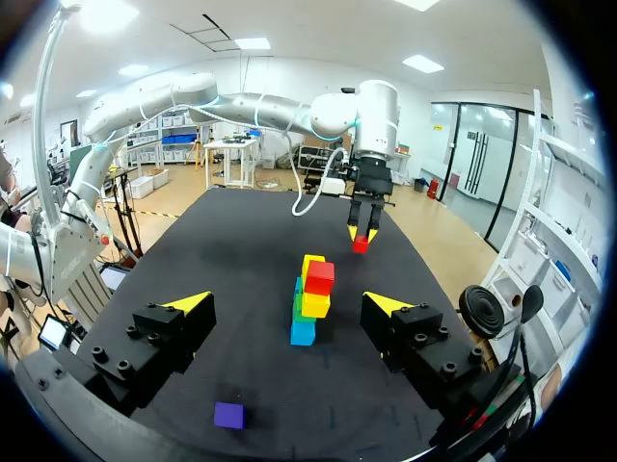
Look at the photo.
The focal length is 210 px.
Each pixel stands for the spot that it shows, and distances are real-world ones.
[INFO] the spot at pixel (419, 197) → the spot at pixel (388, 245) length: 12.9 ft.
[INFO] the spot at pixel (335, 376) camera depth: 0.7 ft.
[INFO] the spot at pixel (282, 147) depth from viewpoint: 13.4 ft.
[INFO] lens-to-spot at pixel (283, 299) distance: 1.1 ft.
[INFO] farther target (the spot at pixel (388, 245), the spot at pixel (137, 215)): The spot at pixel (137, 215).
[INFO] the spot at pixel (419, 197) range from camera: 11.9 ft.
